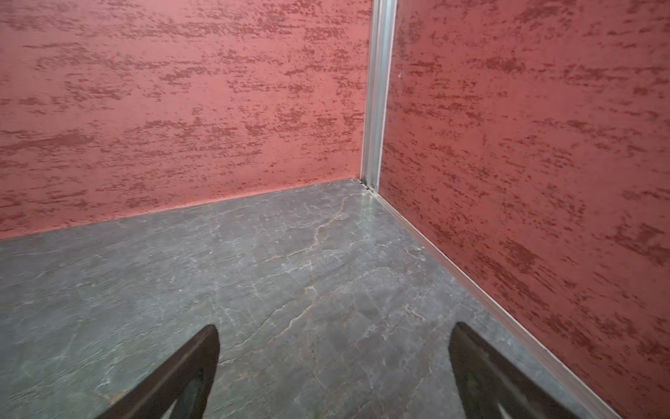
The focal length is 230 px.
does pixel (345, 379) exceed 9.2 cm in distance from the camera Yes
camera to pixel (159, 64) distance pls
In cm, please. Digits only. 35.3
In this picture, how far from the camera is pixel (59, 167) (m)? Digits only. 0.367
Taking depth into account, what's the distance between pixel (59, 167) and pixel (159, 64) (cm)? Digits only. 22.1
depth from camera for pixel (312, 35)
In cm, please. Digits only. 41.1
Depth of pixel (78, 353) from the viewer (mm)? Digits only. 221
